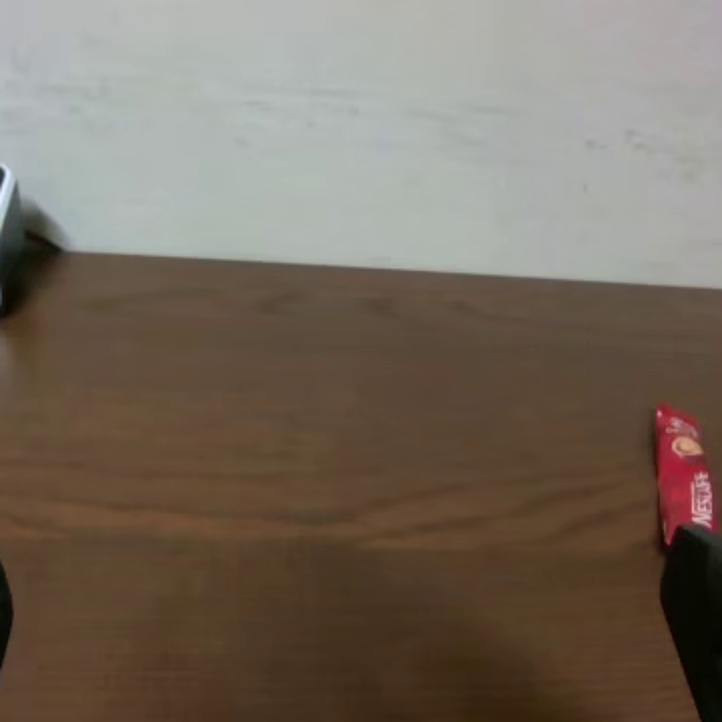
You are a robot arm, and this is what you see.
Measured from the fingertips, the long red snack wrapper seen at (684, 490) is 33.3 centimetres away.
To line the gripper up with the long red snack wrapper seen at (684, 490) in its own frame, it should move 20.0 centimetres to the right and 14.4 centimetres down.
